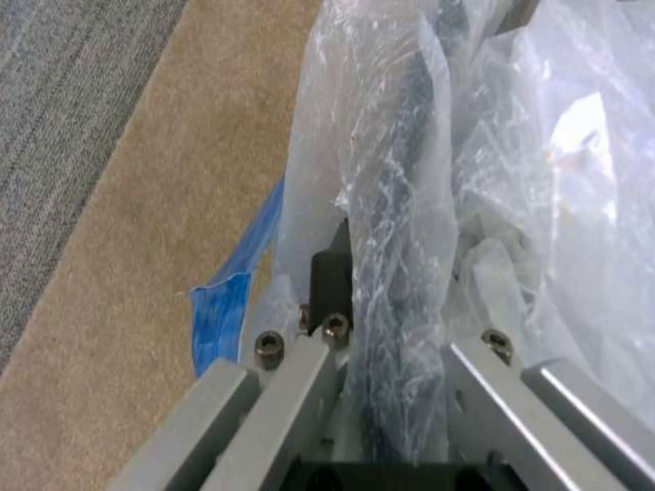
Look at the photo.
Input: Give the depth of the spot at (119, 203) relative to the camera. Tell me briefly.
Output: Somewhere near 407 millimetres.
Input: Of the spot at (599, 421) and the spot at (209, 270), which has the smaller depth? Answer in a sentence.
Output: The closer one is the spot at (599, 421).
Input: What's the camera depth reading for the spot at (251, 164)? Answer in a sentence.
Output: I'd say 421 millimetres.
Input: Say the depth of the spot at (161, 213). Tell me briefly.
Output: 406 millimetres or so.
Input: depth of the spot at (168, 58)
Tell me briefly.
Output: Depth: 443 millimetres.
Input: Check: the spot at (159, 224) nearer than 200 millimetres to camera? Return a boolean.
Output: False
